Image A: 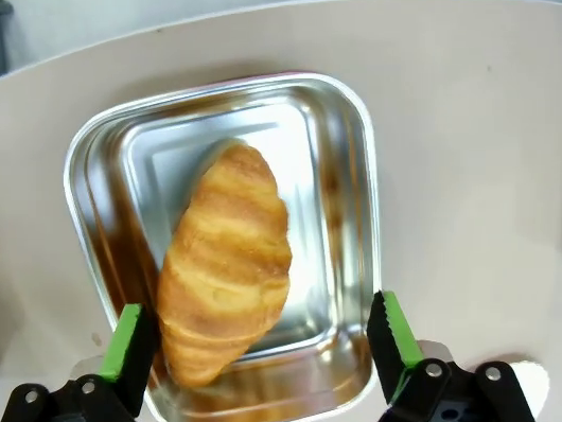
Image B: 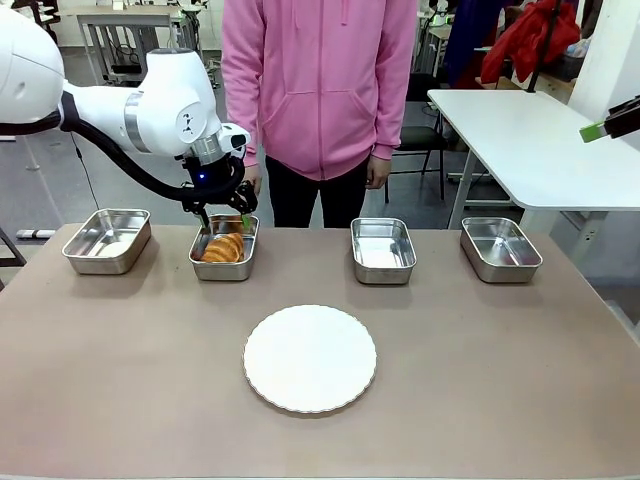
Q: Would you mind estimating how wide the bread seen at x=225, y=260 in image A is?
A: 6.3 centimeters
